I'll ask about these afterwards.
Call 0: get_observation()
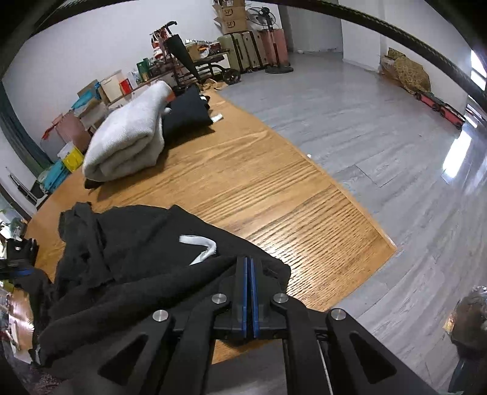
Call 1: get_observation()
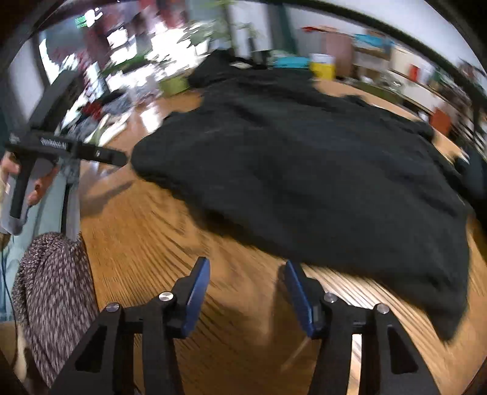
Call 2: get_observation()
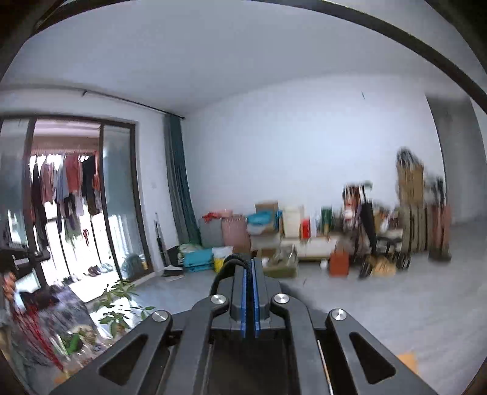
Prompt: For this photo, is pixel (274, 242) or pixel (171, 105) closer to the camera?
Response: Pixel (274, 242)

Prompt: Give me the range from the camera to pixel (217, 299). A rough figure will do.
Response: 8cm

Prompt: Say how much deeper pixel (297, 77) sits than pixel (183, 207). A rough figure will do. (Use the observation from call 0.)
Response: 145cm

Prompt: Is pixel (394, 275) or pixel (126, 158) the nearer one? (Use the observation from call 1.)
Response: Pixel (394, 275)

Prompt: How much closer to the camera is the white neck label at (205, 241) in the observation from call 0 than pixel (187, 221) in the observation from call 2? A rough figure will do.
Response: 304cm

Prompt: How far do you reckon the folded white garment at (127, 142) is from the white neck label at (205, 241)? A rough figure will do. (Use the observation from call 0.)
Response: 22cm

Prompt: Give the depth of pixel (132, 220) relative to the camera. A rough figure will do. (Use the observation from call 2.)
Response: 255cm

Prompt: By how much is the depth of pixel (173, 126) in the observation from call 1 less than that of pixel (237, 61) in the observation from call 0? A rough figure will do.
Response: 166cm

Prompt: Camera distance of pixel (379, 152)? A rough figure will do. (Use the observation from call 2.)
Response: 204cm

